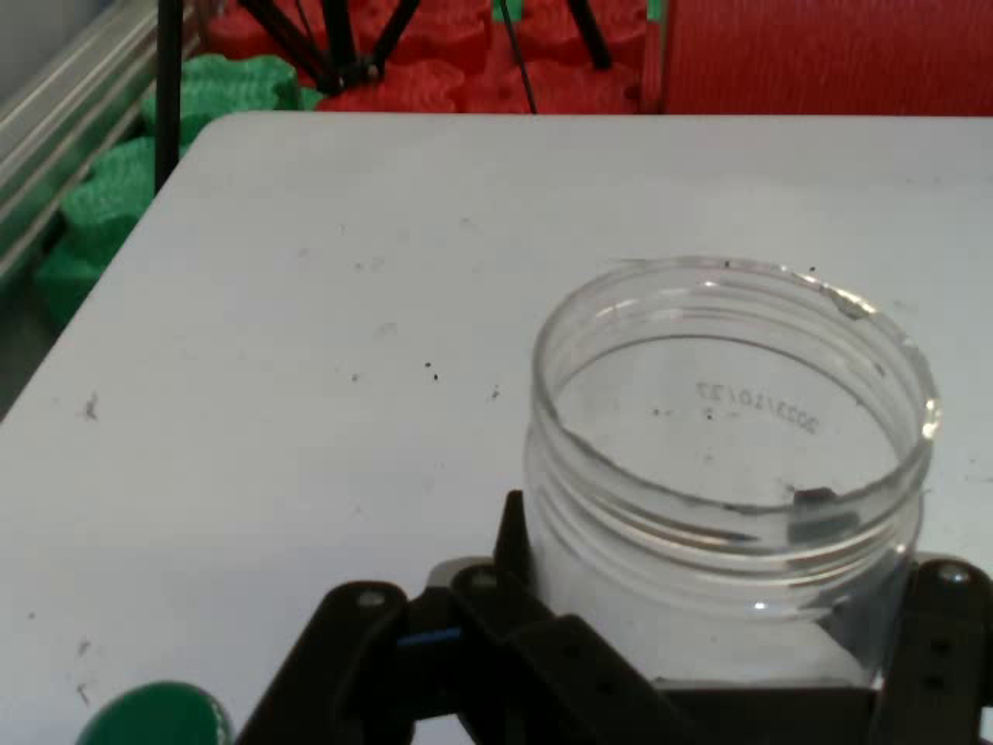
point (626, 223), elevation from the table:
0 centimeters
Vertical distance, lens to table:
30 centimeters
